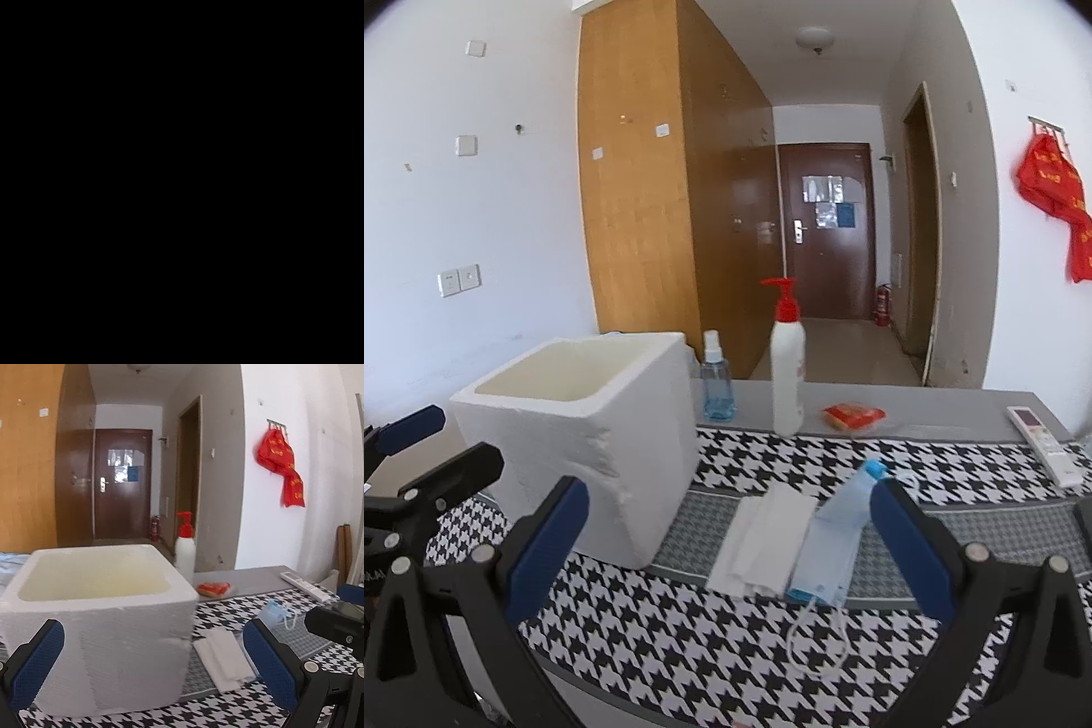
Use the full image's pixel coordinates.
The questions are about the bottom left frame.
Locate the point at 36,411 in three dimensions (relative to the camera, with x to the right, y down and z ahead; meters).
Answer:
(-0.906, -0.909, 0.973)

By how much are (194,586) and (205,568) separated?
1586 mm

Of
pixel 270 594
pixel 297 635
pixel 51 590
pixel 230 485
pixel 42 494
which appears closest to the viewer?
pixel 51 590

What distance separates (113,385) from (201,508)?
2.30 metres

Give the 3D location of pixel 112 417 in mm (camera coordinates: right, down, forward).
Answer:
(-1167, -2333, 3232)

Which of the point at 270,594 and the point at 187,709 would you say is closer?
the point at 187,709

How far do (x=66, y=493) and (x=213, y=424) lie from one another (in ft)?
4.71

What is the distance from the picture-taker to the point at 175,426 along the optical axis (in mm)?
2807

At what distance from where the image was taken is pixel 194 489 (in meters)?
2.73

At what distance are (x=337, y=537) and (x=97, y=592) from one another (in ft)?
8.13

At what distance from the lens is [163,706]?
0.696 ft

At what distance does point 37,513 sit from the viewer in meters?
1.17

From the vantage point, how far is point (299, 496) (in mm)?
1506

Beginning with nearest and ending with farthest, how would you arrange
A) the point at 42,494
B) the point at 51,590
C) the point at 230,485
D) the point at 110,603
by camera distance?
the point at 110,603 → the point at 51,590 → the point at 42,494 → the point at 230,485

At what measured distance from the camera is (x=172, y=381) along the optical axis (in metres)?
2.42

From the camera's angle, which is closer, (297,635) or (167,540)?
(297,635)

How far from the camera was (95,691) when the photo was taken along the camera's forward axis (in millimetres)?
168

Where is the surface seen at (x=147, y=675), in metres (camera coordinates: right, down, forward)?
(-0.031, 0.128, 0.185)

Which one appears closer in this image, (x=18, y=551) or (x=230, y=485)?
(x=18, y=551)

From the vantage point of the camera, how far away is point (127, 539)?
3.82 meters

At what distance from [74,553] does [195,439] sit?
9.146 ft

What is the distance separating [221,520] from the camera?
1.79 metres

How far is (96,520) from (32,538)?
8.277 ft
